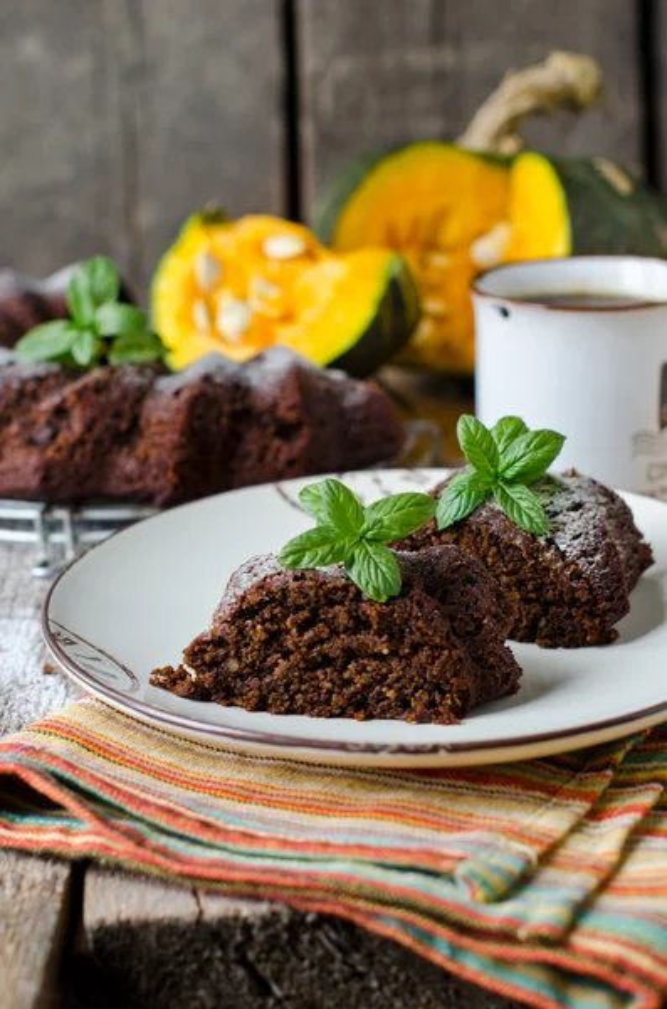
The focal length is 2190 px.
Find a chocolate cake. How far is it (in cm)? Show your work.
Location: (353, 641)
Opposite edges: (155, 671), (504, 634)
Span in the image = sqrt((504 - 155)**2 + (671 - 634)**2) = 351 px
True span ~ 9.8 cm
Depth = focal length * true span / span in the image = 2190 * 9.8 / 351 = 61.1 cm
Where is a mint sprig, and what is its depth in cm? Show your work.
Location: (357, 535)
Opposite edges: (281, 550), (434, 513)
Span in the image = sqrt((434 - 281)**2 + (550 - 513)**2) = 157 px
True span ~ 4.4 cm
Depth = focal length * true span / span in the image = 2190 * 4.4 / 157 = 61.4 cm
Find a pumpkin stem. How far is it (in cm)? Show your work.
Location: (533, 100)
Opposite edges: (459, 145), (595, 63)
Span in the image = sqrt((595 - 459)**2 + (145 - 63)**2) = 159 px
True span ~ 7.6 cm
Depth = focal length * true span / span in the image = 2190 * 7.6 / 159 = 104.7 cm
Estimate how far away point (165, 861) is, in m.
0.561
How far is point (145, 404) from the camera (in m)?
0.810
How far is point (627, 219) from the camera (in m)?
0.996
